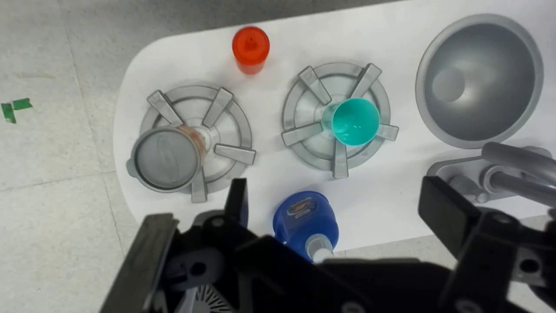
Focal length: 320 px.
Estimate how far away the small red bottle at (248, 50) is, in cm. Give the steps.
True span ≈ 3.7 cm
Opposite edges: (232, 50), (269, 50)
Apparent span = 269 − 232 = 37 px
Depth = focal length × true span ÷ apparent span = 320 × 3.7 ÷ 37 = 32.0 cm
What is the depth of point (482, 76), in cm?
41.1
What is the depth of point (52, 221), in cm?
88.1
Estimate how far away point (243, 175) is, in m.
0.396
